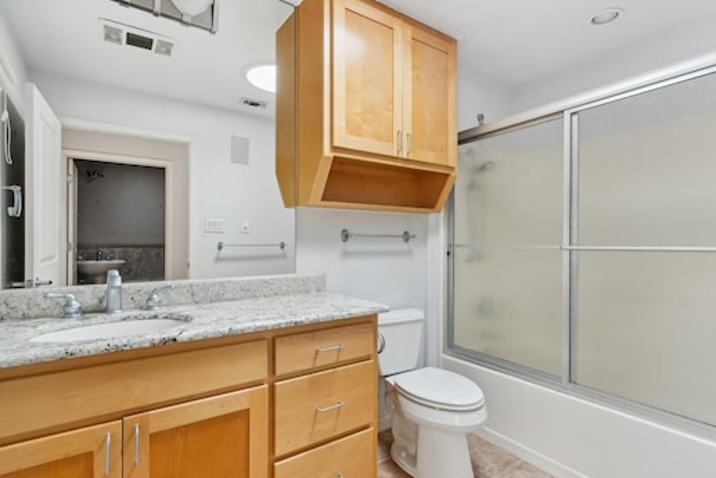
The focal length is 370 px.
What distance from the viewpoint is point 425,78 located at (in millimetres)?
1943

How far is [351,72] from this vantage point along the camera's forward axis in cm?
169

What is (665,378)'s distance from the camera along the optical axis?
1.57m

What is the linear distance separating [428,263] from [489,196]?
58cm

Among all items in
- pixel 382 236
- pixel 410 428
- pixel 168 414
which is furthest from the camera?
pixel 382 236

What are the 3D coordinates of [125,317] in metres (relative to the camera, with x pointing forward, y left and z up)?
(1.36, 0.80, -0.27)

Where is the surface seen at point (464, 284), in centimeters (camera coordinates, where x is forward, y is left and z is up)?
(241, -71, -30)

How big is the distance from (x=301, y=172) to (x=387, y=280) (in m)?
0.85

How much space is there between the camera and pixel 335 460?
4.65 feet

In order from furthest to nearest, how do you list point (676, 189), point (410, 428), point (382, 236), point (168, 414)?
point (382, 236) → point (410, 428) → point (676, 189) → point (168, 414)

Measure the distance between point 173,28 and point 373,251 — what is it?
4.61ft

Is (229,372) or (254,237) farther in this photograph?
(254,237)

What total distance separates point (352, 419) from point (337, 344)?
1.02 feet

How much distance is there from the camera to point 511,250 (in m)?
2.14

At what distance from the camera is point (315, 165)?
1.70m

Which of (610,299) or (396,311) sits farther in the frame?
(396,311)

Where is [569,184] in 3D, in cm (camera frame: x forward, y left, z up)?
(183, -108, 28)

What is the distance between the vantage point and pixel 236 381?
3.96 feet

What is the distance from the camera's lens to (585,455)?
5.40ft

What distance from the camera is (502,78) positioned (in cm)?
260

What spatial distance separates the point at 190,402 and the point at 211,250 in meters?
0.71

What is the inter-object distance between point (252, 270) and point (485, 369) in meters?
1.42

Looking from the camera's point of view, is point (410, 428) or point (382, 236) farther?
point (382, 236)
